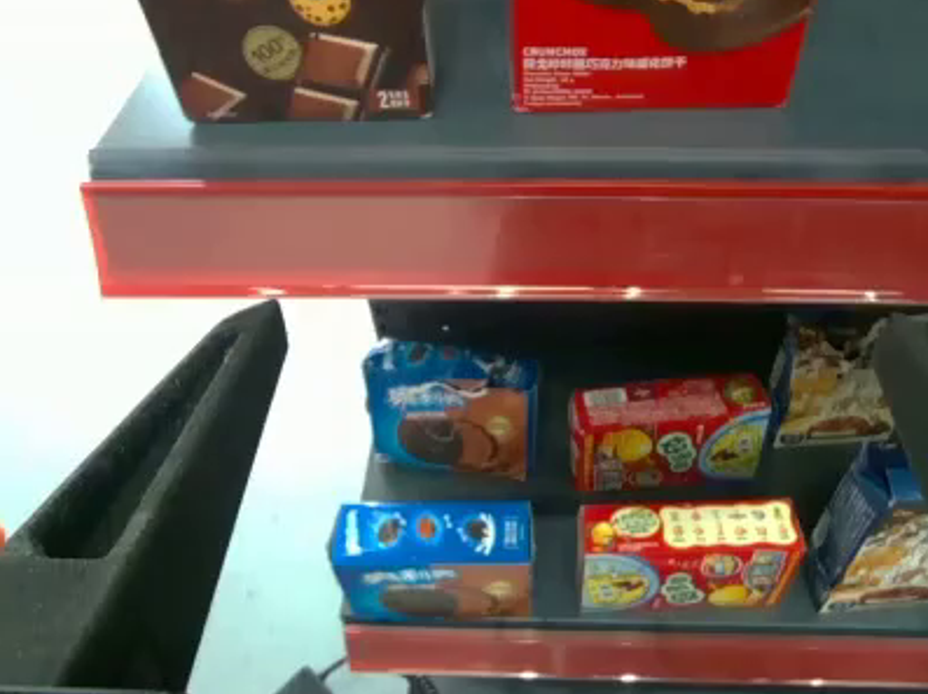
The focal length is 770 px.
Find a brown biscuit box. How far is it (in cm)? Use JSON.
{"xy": [288, 29], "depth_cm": 23.9}
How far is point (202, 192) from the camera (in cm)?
24.9
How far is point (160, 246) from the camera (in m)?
0.26
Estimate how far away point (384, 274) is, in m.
0.27
